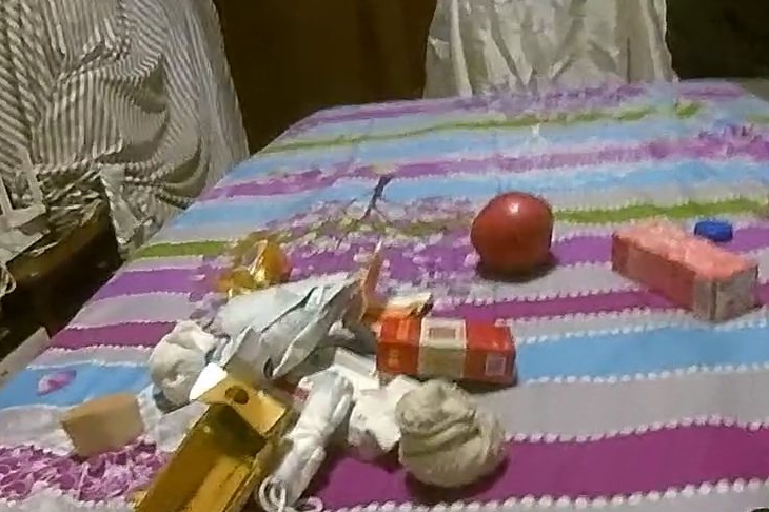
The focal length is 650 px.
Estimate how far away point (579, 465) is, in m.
0.333
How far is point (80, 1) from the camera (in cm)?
128.6
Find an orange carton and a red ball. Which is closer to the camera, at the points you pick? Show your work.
Orange carton: at (444, 345), depth ≈ 40.4 cm
Red ball: at (512, 231), depth ≈ 54.8 cm
Depths: 40.4 < 54.8
Closer: orange carton
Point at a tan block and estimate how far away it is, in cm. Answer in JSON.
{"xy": [104, 421], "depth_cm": 37.5}
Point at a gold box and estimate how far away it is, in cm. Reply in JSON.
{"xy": [213, 456], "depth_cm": 32.3}
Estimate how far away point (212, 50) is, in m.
2.039
